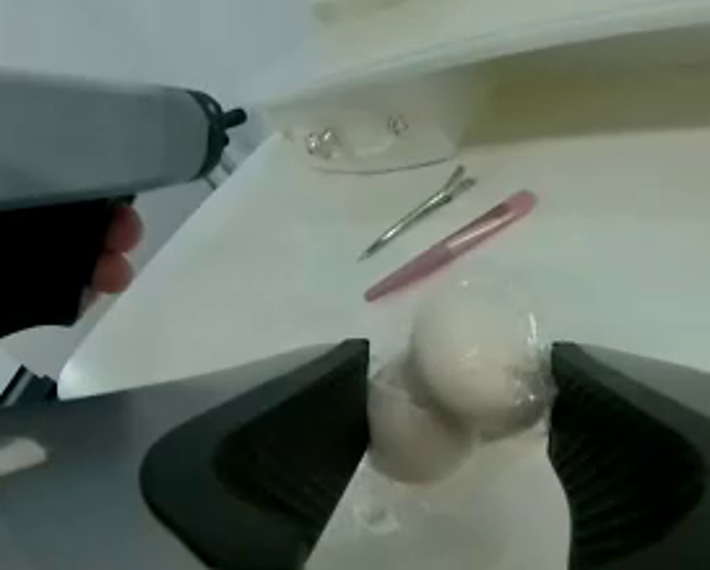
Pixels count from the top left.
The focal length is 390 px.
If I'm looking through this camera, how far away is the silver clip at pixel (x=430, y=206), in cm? 23.8 centimeters
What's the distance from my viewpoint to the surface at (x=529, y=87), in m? 0.254 meters
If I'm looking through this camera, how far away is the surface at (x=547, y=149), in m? 0.211 meters
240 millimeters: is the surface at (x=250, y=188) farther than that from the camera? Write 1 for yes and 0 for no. 1
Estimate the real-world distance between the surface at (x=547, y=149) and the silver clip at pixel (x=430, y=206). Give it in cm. 8.3 centimeters
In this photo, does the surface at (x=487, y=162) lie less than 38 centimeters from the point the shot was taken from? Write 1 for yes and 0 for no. 1
